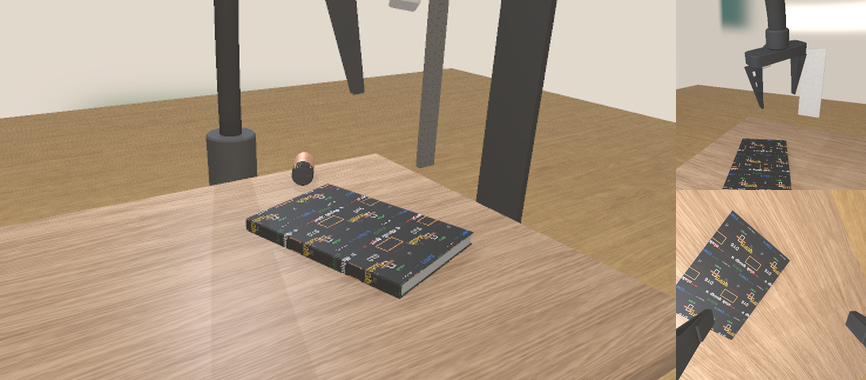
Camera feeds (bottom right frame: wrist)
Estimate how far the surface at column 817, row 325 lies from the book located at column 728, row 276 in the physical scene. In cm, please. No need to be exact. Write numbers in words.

twenty-nine centimetres

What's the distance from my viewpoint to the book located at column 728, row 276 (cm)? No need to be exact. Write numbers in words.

twenty-four centimetres

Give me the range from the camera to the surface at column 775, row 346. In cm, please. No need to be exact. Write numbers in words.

thirty-two centimetres

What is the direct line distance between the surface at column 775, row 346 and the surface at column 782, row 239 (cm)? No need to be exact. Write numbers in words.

twenty-nine centimetres

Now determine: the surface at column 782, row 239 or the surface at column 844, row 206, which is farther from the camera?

the surface at column 844, row 206

